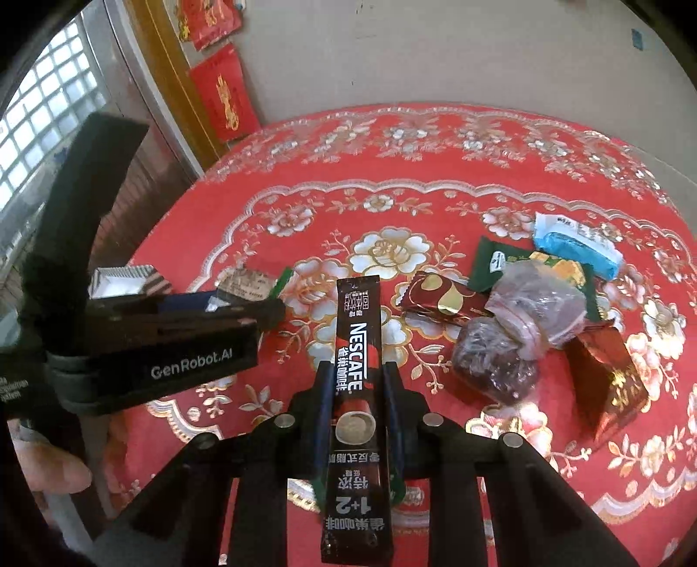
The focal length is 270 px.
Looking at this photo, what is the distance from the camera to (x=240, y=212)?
0.289 meters

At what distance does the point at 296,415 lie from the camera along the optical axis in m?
0.081

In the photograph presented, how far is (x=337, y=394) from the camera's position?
10.9 cm

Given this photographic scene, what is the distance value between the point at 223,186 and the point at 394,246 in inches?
12.47

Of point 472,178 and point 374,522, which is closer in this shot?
point 374,522

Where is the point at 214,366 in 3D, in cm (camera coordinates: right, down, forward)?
(-5.0, 2.3, 8.4)

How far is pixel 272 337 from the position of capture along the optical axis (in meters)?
0.180

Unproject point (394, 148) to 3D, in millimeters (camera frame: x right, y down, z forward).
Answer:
(50, -192, 299)

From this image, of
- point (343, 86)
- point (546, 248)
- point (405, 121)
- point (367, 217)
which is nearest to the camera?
point (546, 248)

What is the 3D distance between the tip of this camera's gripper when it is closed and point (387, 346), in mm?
35

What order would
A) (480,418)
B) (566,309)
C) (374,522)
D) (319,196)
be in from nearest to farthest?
1. (374,522)
2. (566,309)
3. (480,418)
4. (319,196)

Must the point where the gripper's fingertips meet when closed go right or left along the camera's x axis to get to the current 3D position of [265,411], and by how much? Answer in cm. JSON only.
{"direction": "left", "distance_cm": 5.7}

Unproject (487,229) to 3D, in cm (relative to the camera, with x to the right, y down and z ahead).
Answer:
(10.7, -5.8, 19.3)

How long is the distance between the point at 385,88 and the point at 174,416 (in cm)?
59.8

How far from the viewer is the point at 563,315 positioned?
100mm

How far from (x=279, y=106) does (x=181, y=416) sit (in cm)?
63.5

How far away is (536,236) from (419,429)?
17.3 centimetres

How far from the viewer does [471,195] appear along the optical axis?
0.722 ft

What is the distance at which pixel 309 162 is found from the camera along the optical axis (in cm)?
32.2

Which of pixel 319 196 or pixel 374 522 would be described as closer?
pixel 374 522

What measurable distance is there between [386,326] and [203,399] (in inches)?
5.52

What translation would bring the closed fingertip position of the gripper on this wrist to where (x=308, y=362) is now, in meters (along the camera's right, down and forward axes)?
(-0.031, 0.002, 0.034)

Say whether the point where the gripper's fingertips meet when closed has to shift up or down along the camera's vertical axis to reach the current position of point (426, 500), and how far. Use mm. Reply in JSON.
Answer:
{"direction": "down", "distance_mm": 65}

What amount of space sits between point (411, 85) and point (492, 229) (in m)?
0.406

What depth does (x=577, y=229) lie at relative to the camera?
148 millimetres

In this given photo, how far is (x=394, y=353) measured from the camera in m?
0.155

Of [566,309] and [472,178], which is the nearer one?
[566,309]
